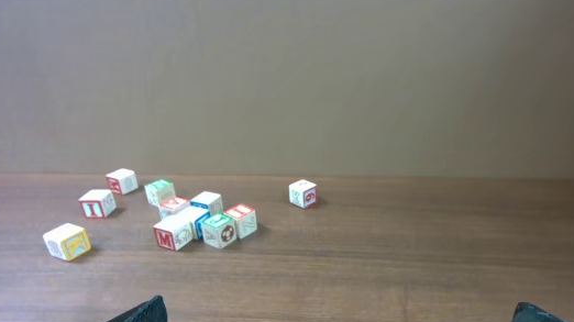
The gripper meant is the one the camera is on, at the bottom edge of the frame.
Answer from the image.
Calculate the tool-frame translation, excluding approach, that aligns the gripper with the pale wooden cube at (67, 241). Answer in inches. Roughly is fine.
Left: 12 inches and down: 6 inches.
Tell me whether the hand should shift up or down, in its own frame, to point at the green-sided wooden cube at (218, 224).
Down.
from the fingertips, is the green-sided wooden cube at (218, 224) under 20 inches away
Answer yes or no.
Yes.
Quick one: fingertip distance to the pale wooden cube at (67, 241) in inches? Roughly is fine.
17 inches.
